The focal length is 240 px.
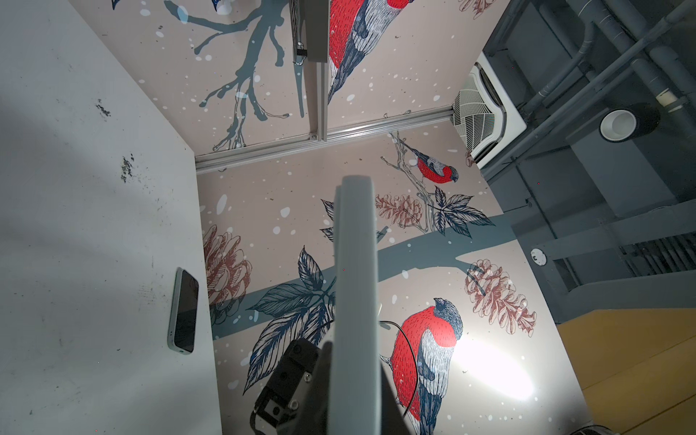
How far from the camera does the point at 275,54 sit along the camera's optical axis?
0.589 m

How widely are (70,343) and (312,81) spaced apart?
66.2cm

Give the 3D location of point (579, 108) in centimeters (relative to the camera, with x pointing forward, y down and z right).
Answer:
(165.1, -65.1, 157.4)

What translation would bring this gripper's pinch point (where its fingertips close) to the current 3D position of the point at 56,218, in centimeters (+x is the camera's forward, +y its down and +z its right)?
(19.3, -4.3, -34.0)

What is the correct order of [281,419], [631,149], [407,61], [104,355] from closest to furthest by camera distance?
[281,419] → [104,355] → [407,61] → [631,149]

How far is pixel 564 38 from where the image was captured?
5.636 ft

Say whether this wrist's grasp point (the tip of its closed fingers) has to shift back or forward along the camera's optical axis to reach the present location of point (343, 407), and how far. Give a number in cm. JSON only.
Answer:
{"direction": "back", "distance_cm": 3.7}

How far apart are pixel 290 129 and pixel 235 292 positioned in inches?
19.99

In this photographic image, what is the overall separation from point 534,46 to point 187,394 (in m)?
2.785

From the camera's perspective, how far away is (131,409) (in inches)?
12.97

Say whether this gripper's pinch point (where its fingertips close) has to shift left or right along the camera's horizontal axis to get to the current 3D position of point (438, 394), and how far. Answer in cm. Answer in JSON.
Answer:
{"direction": "right", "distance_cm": 24.6}

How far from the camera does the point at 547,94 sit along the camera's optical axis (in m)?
1.842

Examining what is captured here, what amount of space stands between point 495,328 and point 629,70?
5.521 ft

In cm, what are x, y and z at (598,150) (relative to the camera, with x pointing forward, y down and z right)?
(167.2, -39.5, 172.6)

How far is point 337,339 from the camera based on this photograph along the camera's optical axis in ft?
0.205

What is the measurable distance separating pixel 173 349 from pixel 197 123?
0.537 m

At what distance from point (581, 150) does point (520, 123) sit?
44.1cm

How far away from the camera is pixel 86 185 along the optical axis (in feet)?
1.117

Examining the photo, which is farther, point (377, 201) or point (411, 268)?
point (377, 201)

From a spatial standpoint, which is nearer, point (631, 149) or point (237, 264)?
point (237, 264)

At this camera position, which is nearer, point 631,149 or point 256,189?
point 256,189

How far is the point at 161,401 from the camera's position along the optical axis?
1.261 feet

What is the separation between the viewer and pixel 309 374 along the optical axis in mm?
240

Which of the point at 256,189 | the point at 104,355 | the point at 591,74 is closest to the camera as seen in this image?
the point at 104,355

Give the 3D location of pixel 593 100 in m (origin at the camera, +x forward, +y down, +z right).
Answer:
(1.568, -0.670, 1.588)

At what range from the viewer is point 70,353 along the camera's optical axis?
0.881ft

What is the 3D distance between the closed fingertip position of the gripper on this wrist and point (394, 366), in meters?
0.676
